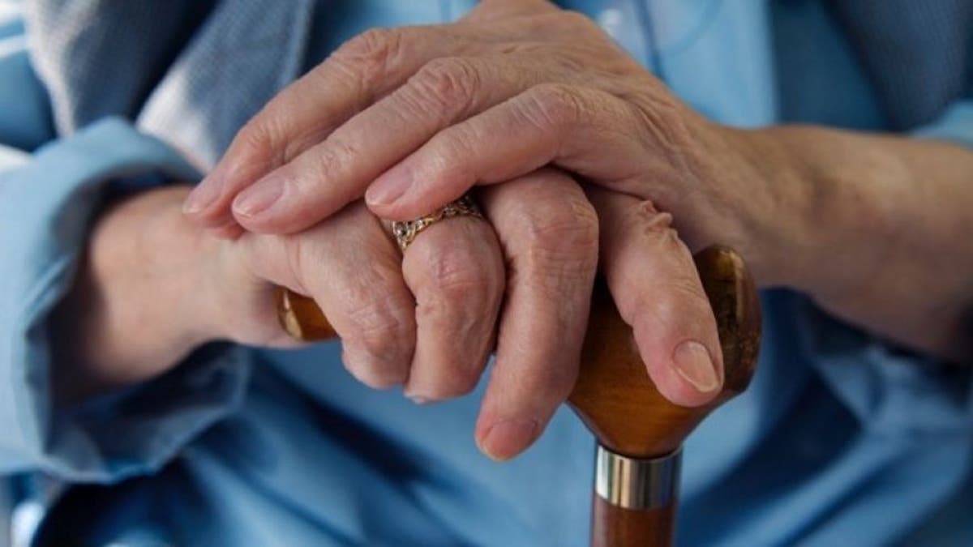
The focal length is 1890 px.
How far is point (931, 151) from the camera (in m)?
0.578
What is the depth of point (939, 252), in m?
0.573
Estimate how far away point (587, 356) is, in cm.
43.6
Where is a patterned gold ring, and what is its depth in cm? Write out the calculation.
Position in the image: (430, 219)
Edge pixels: (394, 237), (475, 202)
Span in the image = √((475 − 394)² + (237 − 202)²) = 88 px
True span ≈ 2.0 cm
Depth = focal length × true span / span in the image = 1890 × 2.0 / 88 = 43.0 cm
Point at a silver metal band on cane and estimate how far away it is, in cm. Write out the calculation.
Position in the image: (636, 479)
Edge pixels: (594, 477), (678, 482)
Span in the image = √((678 − 594)² + (482 − 477)²) = 84 px
True span ≈ 2.0 cm
Depth = focal length × true span / span in the image = 1890 × 2.0 / 84 = 45.0 cm
